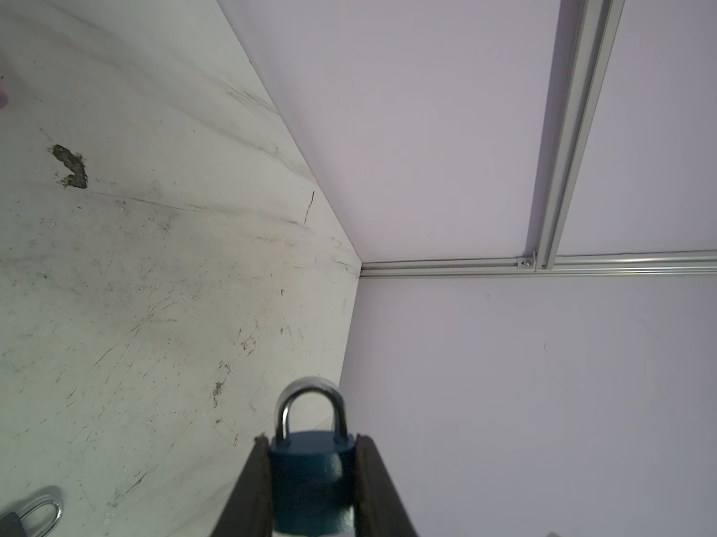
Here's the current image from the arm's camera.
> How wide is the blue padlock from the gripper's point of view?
About 1 inch, judging by the image.
